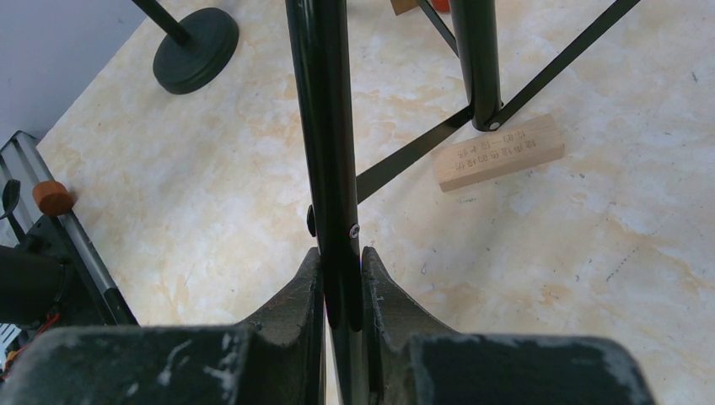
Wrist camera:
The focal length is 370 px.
Can you tell how far the spot at x=695, y=33 is from the camera? Round it. Answer: The spot at x=695, y=33 lies at roughly 9 in from the camera.
Which one is more in the foreground, the spot at x=41, y=130 or the spot at x=325, y=79? Answer: Of the two, the spot at x=41, y=130 and the spot at x=325, y=79, the one nearest the camera is the spot at x=325, y=79.
Depth of the spot at x=318, y=119 from the viewer? Round it. Answer: Relative to the camera, the spot at x=318, y=119 sits at a depth of 3 in.
